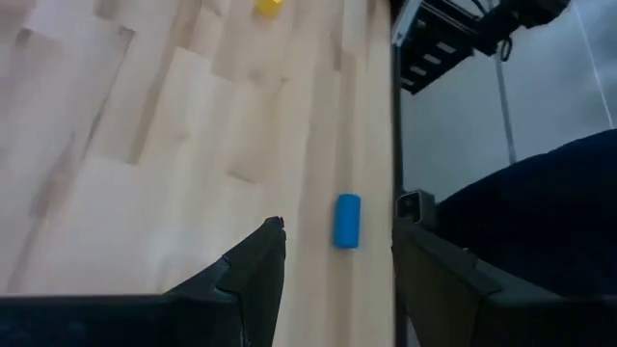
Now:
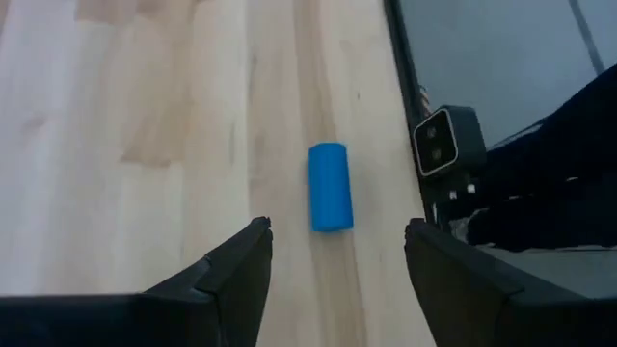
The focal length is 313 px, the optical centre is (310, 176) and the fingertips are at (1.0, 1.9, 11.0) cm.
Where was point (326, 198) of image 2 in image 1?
[347, 227]
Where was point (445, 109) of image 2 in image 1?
[419, 191]
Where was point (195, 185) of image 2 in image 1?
[268, 201]
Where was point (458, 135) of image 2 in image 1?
[423, 209]
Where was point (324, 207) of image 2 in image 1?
[345, 233]
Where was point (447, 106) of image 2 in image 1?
[421, 190]
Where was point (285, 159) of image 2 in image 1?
[321, 197]
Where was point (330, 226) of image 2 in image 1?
[344, 244]
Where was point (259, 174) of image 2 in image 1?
[305, 202]
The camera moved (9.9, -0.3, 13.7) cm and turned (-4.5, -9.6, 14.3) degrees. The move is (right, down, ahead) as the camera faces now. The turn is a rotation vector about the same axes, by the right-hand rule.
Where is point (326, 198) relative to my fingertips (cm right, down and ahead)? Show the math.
Same point in image 1: (347, 227)
Lens distortion: small
Corrected for the turn = (347, 227) rotated by (4.5, 9.6, -14.3) degrees = (410, 186)
Shift in x = 410 - 326 = 84 px
Pixels from centre = 410 - 310 = 100 px
Depth = (focal length × move right - pixels from centre × move ahead) / shift = (313 × 9.9 - 100 × 13.7) / 84 = (3098.7 - 1370) / 84 = 1728.7 / 84 = 20.6 cm
Right of the camera = (x - centre x) × depth / focal length = (326 - 310) × 20.6 / 313 = 1.1 cm
Down from the camera = (y - centre y) × depth / focal length = (198 - 176) × 20.6 / 313 = 1.4 cm
From the fingertips = (right, down, depth) - fingertips = (1.1, 1.4, 20.6) - (1.0, 1.9, 11.0) = (0.1, -0.5, 9.6) cm
Between the fingers? no
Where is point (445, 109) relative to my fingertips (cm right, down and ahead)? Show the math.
Same point in image 1: (419, 191)
Lens distortion: small
Corrected for the turn = (419, 191) rotated by (4.5, 9.6, -14.3) degrees = (479, 130)
Shift in x = 479 - 445 = 34 px
Pixels from centre = 479 - 310 = 169 px
Depth = (focal length × move right - pixels from centre × move ahead) / shift = (313 × 9.9 - 169 × 13.7) / 34 = (3098.7 - 2315.3) / 34 = 783.4 / 34 = 23.0 cm
Right of the camera = (x - centre x) × depth / focal length = (445 - 310) × 23.0 / 313 = 9.9 cm
Down from the camera = (y - centre y) × depth / focal length = (109 - 176) × 23.0 / 313 = -4.9 cm
From the fingertips = (right, down, depth) - fingertips = (9.9, -4.9, 23.0) - (1.0, 1.9, 11.0) = (8.9, -6.8, 12.0) cm
Between the fingers? no
